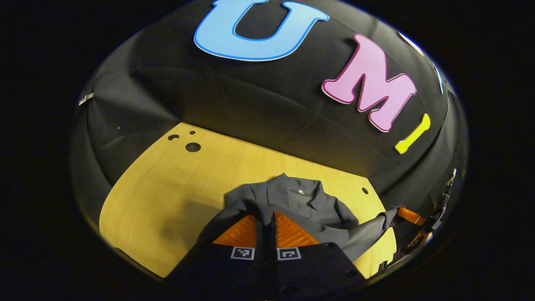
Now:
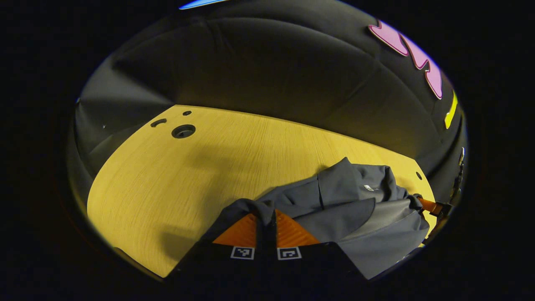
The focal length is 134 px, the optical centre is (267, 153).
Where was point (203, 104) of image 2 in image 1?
[202, 126]
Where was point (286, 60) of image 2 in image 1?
[259, 113]
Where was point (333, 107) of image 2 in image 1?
[286, 140]
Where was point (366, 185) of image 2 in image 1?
[299, 190]
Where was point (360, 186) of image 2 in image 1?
[295, 190]
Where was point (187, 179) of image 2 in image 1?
[200, 176]
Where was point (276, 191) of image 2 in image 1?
[243, 184]
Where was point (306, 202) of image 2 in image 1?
[258, 191]
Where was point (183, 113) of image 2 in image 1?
[189, 132]
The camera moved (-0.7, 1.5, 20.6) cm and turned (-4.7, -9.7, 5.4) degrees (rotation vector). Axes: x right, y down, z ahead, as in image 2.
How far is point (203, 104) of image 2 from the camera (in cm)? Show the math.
Same point in image 1: (202, 126)
Lens distortion: too large to triangulate
Depth ≈ 31.9 cm
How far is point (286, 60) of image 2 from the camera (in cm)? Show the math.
Same point in image 1: (259, 113)
Lens distortion: too large to triangulate
Depth ≈ 18.5 cm
